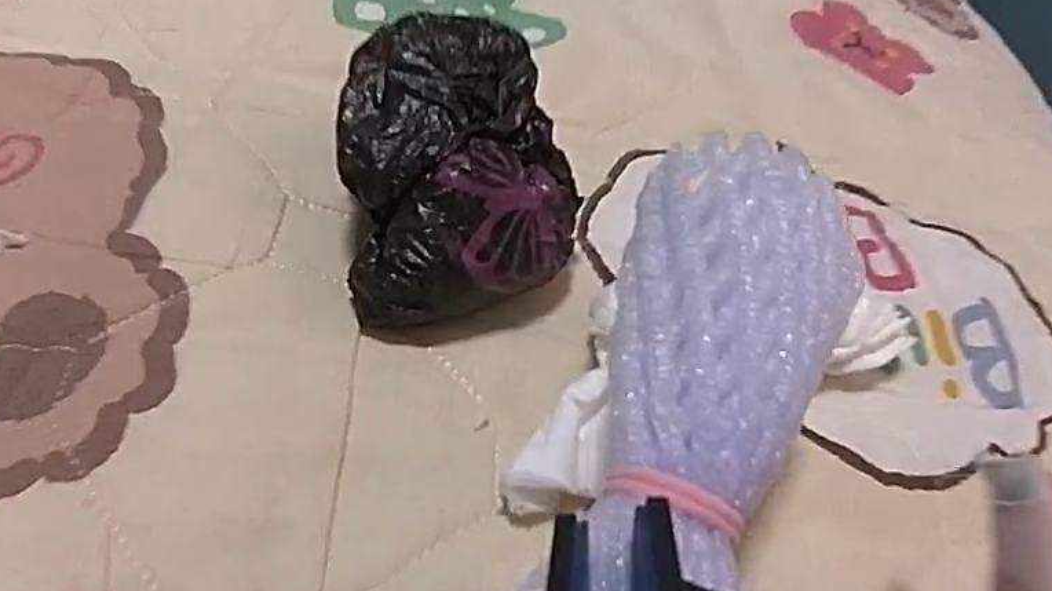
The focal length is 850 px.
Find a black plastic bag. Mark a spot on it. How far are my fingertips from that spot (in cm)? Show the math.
Where the fingertips would meet: at (599, 548), depth ≈ 13.1 cm
Black plastic bag: at (452, 178), depth ≈ 21.4 cm
Forward = object depth - fingertip depth = 21.4 - 13.1 = 8.3 cm
Right of the fingertips ≈ -3.8 cm
Down from the fingertips ≈ -7.3 cm
Total distance = √(forward² + right² + down²) = √(8.3² + (-3.8)² + (-7.3)²) = 11.7 cm
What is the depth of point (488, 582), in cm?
18.8
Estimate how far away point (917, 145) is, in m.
0.373
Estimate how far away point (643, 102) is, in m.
0.329
